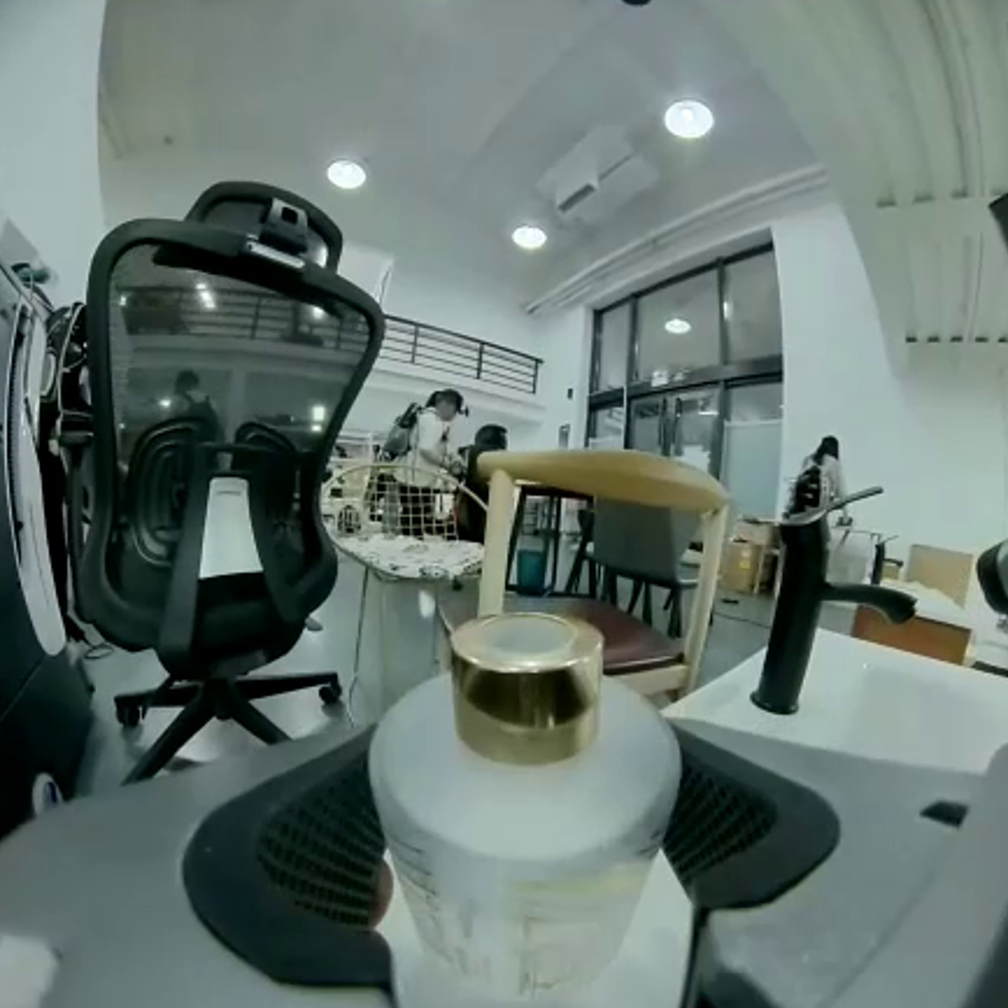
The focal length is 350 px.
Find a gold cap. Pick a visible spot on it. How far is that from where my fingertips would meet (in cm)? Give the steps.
Where the fingertips would meet: pixel (550, 719), depth ≈ 11.0 cm
Gold cap: pixel (524, 673), depth ≈ 5.4 cm
Ahead = object depth − fingertip depth = 5.4 − 11.0 = -5.6 cm
Right of the fingertips ≈ -0.8 cm
Down from the fingertips ≈ -3.5 cm
Distance = √(ahead² + right² + down²) = √((-5.6)² + (-0.8)² + (-3.5)²) = 6.7 cm
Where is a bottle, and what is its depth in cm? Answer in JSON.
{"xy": [524, 781], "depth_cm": 5.6}
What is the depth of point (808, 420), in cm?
295.2
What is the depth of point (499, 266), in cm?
527.0
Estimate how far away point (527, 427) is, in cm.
658.8
